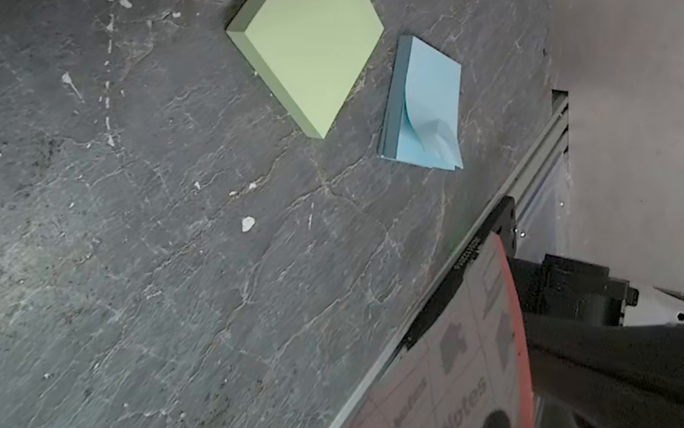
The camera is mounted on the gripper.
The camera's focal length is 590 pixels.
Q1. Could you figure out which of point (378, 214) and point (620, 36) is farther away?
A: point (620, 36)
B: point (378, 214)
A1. A

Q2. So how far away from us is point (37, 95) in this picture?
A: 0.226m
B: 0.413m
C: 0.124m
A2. A

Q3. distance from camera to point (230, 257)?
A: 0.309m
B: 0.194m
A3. A

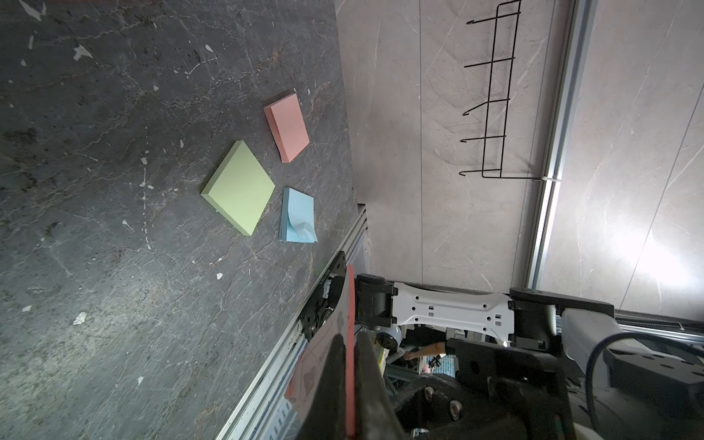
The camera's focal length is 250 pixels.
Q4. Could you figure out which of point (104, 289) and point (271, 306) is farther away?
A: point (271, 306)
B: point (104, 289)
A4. A

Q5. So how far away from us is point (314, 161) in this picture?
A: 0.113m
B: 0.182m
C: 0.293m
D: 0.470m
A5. D

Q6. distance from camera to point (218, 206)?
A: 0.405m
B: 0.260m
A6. B

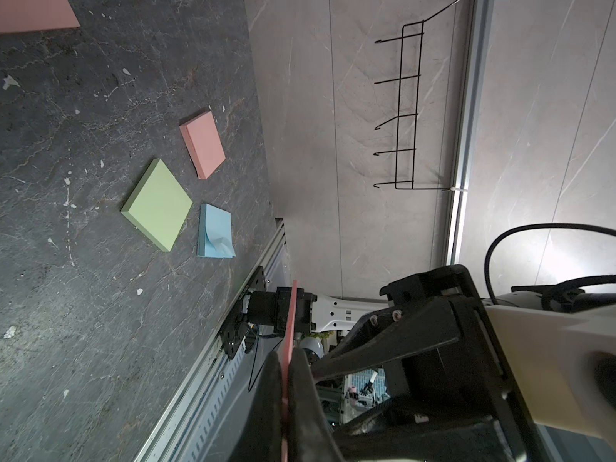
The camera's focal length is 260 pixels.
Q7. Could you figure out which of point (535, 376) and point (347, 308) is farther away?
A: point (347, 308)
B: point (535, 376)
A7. A

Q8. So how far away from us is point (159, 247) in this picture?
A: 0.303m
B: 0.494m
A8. A

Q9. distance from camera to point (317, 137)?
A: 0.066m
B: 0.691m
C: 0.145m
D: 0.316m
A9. B

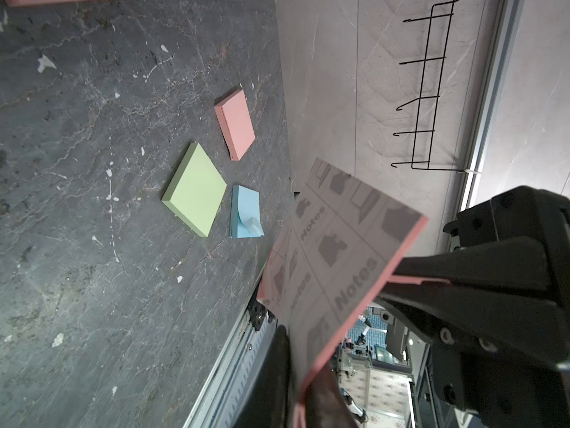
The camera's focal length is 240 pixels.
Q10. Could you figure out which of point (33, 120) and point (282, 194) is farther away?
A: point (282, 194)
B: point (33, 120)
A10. A

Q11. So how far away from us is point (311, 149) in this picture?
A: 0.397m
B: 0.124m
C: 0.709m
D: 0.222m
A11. C

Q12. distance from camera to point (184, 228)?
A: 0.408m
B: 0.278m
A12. B

